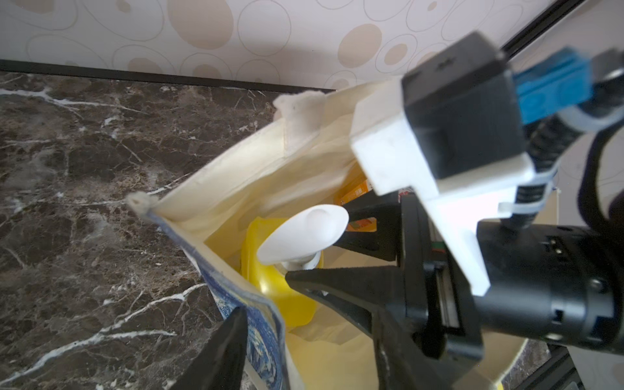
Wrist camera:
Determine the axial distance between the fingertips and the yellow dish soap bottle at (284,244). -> 4.1 centimeters.
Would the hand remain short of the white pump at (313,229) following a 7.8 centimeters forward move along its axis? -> No.
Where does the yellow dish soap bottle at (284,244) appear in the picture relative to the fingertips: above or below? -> Above.
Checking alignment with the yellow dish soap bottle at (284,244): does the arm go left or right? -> Left.
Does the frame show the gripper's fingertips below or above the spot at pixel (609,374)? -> Above.
